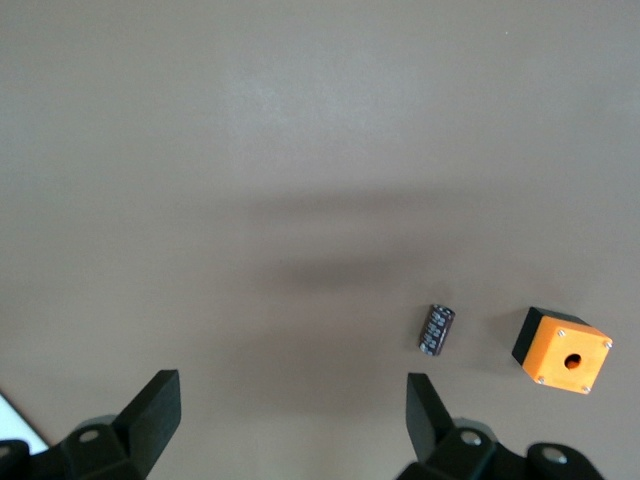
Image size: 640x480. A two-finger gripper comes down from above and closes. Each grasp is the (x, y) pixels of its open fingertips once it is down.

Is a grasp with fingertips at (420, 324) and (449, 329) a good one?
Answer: Yes

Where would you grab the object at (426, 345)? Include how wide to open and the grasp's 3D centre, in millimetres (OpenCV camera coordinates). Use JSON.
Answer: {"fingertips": [[425, 355], [444, 299]], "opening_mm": 84, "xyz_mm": [150, 115, 516]}

